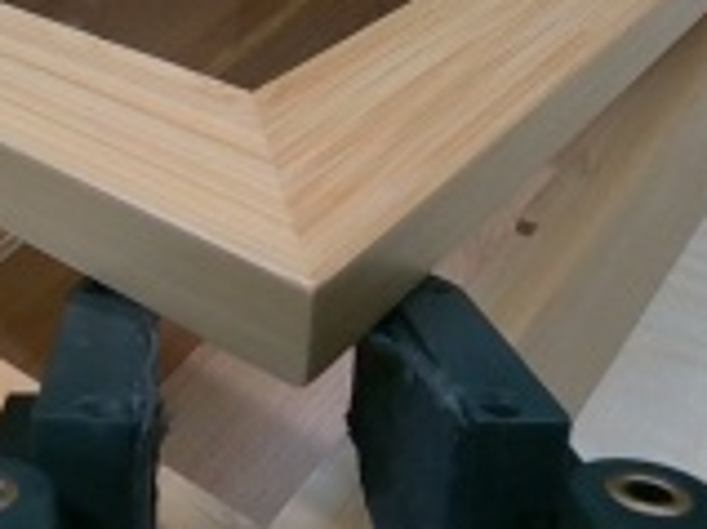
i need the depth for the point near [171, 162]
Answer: 8.8 cm.
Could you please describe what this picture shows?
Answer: A close-up view shows the mitred corner of a light wooden frame just above two dark gripper fingers, with more wooden surfaces and a pale area behind them.
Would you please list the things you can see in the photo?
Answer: I can see the corner of a light wooden frame, two dark gripper fingers, other wooden surfaces and a pale area at the right.
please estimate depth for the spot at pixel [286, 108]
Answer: 9.6 cm.
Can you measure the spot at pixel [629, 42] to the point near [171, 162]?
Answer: 6.9 cm.
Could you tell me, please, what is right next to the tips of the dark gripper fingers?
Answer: The corner of a wooden frame.
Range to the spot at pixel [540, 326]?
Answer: 14.7 cm.
